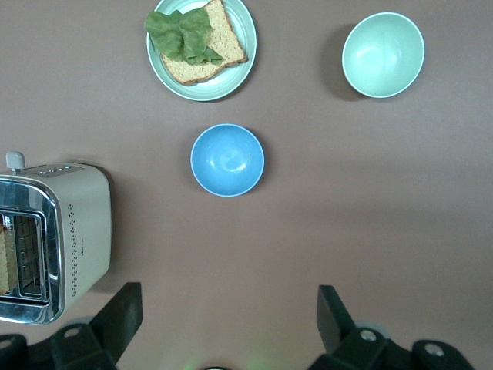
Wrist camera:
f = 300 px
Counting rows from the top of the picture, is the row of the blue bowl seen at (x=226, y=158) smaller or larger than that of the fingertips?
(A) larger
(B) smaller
B
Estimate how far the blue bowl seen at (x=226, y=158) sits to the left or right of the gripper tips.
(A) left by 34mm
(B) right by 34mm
A
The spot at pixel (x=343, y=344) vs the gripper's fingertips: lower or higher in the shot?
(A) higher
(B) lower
B
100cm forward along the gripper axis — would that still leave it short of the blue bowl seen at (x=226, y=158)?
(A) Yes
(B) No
B
